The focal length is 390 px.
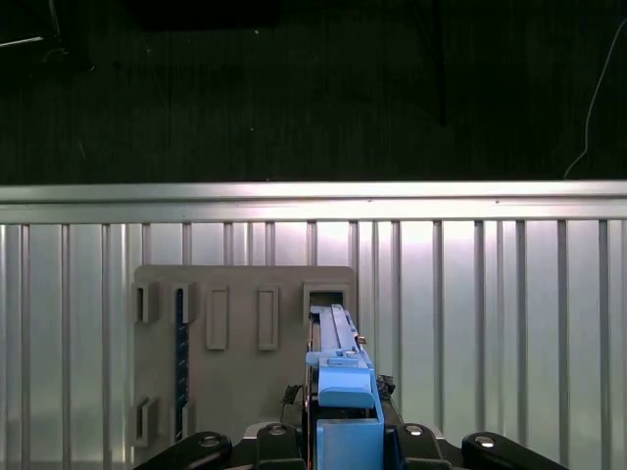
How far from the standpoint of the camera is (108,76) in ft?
3.877

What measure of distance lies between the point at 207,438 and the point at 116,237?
312 mm

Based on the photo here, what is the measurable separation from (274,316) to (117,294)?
0.154m

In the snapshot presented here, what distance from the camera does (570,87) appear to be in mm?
1166

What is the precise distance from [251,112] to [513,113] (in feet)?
2.610

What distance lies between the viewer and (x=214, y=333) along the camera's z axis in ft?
1.152

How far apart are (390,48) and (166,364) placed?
1128mm

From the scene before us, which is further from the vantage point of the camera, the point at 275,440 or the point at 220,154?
the point at 220,154

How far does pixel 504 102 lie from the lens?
3.818 ft

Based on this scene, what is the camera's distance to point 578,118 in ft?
3.823

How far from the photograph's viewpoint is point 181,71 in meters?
1.178

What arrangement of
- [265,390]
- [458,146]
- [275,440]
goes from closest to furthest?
[275,440], [265,390], [458,146]

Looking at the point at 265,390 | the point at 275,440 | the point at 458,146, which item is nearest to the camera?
the point at 275,440

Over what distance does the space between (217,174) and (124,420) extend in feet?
2.935

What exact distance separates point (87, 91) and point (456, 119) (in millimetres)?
1131

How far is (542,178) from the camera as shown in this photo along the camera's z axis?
3.821ft

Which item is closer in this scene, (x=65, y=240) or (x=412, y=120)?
(x=65, y=240)

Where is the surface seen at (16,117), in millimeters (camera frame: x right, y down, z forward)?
(-919, -379, 1184)

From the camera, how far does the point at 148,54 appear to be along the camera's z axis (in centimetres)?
118.0

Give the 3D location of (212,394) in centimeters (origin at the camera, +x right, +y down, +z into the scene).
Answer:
(-9.4, 14.3, 35.7)

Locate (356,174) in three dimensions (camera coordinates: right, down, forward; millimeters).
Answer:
(128, -194, 1167)

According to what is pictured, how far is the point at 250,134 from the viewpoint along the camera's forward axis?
1173 millimetres

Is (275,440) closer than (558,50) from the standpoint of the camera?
Yes
